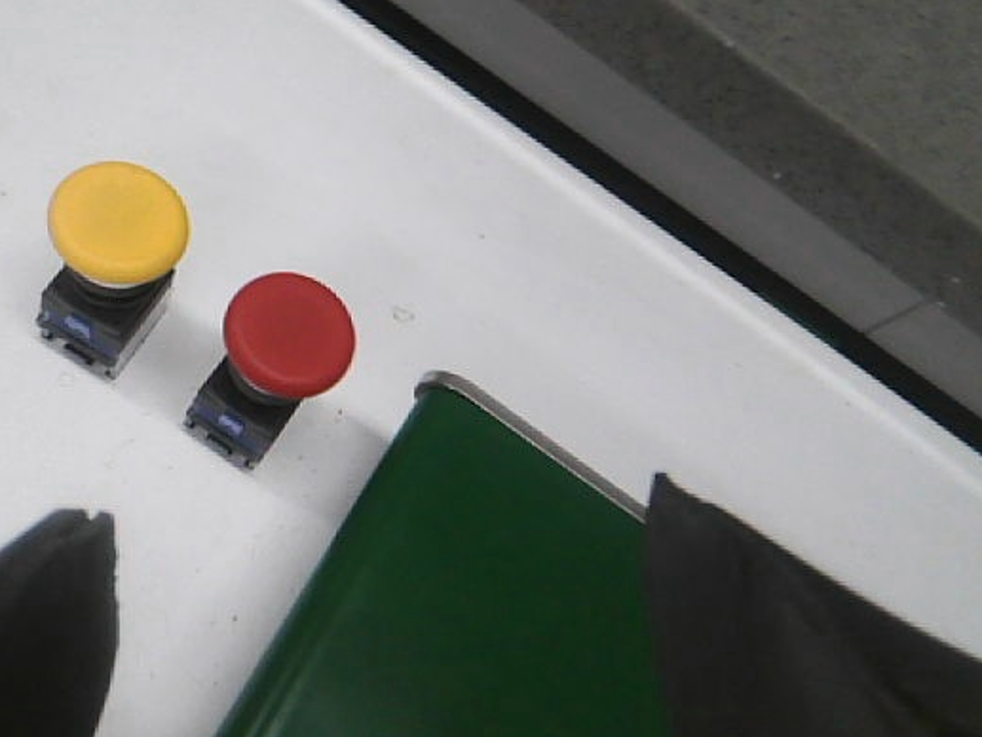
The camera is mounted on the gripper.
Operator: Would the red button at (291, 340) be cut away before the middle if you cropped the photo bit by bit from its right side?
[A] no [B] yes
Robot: [A]
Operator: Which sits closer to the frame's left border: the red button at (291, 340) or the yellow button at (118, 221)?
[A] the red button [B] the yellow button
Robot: [B]
